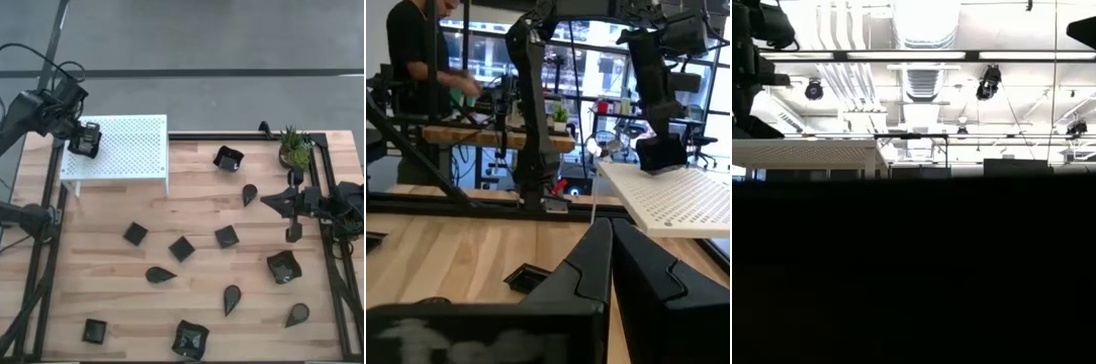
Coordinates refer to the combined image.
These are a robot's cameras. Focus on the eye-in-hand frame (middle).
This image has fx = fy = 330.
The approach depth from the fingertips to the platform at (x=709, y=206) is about 348 mm.
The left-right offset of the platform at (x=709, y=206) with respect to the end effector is 171 mm right.
